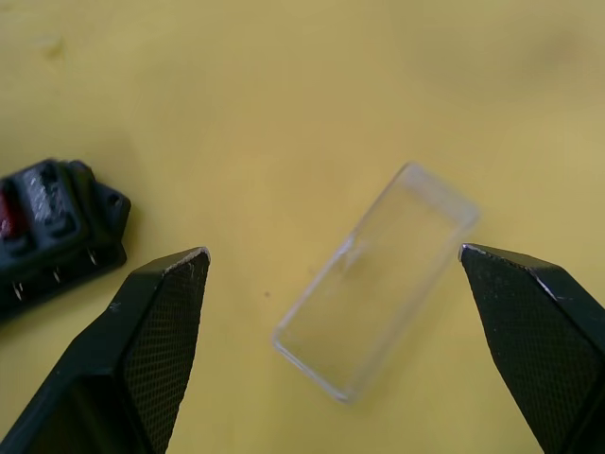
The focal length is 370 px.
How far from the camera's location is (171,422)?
7.3 cm

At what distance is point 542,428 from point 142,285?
0.265 feet

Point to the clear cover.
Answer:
(373, 294)

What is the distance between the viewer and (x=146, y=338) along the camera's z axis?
0.063 metres

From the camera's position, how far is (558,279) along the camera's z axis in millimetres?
70

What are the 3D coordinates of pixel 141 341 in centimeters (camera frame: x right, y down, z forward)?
(-2.7, 1.9, 6.1)

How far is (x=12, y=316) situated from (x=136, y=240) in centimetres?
5.5

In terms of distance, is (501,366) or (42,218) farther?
(42,218)

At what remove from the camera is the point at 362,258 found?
159 millimetres

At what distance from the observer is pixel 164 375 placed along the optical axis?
6.9cm

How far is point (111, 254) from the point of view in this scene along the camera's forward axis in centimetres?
14.7

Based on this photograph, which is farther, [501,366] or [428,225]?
[428,225]

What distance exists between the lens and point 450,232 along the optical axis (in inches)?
6.39

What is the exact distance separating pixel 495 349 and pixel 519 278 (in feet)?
0.069

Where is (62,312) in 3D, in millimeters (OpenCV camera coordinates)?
(-100, 36, 150)

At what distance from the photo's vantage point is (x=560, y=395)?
0.064 m

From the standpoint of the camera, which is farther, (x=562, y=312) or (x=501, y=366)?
(x=501, y=366)

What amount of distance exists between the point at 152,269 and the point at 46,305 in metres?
0.108
